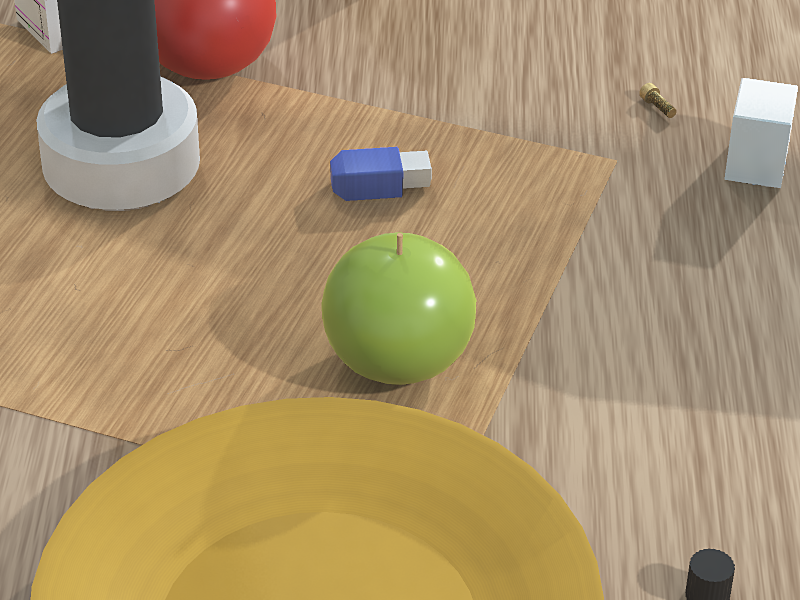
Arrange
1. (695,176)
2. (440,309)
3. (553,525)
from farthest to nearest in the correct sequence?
(695,176) > (440,309) > (553,525)

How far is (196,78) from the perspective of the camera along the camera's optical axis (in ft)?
3.551

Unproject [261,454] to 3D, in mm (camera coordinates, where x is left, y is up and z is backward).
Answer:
(57, -64, -860)

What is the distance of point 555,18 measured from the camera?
3.752ft

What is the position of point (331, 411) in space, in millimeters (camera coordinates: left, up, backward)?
(29, -47, -869)

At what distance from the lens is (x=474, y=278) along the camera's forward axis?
38.27 inches

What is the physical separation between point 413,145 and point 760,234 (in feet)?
0.591

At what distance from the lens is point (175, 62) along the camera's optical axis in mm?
1067

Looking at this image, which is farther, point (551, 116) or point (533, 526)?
point (551, 116)

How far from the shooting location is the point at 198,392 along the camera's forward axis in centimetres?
91.1

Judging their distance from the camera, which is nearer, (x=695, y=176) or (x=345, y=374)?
(x=345, y=374)

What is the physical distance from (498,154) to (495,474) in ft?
0.813

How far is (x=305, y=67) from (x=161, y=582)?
0.372 metres

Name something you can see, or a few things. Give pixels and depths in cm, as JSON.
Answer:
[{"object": "plug", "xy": [378, 173], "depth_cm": 100.7}, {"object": "block", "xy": [760, 132], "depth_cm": 100.9}]

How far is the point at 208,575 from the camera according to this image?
82.4cm

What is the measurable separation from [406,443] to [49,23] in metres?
0.366

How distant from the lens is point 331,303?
890mm

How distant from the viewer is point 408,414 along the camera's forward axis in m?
0.866
